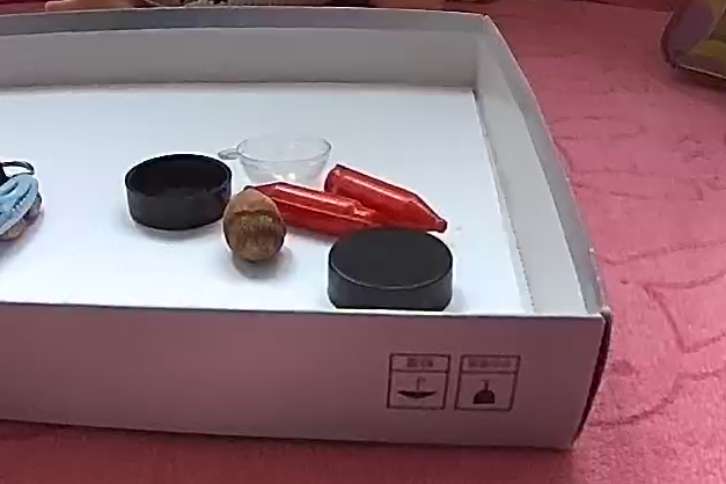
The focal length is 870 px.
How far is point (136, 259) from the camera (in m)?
0.25
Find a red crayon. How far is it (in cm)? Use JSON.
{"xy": [398, 205], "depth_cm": 25.3}
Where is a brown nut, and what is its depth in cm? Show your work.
Position in the image: (250, 226)
Edges: (236, 193), (269, 258)
Size in the image = √((269 - 236)² + (258 - 193)²) = 73 px
Physical size ≈ 2.1 cm
Depth = focal length × physical size / size in the image = 870 × 2.1 / 73 = 25.0 cm
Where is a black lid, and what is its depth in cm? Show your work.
Position in the image: (379, 269)
Edges: (328, 265), (451, 270)
Size in the image = √((451 - 328)² + (270 - 265)²) = 123 px
Physical size ≈ 3.2 cm
Depth = focal length × physical size / size in the image = 870 × 3.2 / 123 = 22.6 cm
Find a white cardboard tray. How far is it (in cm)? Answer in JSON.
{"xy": [102, 321], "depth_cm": 16.8}
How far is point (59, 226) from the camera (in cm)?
26.3
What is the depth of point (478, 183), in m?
0.29
